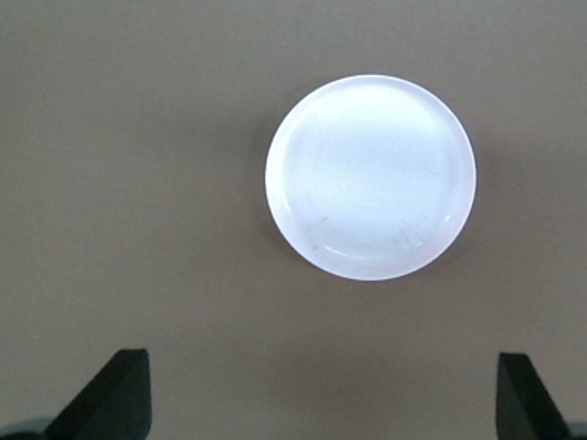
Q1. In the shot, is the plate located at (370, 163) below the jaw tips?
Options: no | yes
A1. no

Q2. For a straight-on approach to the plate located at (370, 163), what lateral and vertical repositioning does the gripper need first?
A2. Right: 1.5 centimetres; up: 0.7 centimetres.

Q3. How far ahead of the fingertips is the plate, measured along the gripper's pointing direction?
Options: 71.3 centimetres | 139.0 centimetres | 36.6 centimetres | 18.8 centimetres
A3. 36.6 centimetres

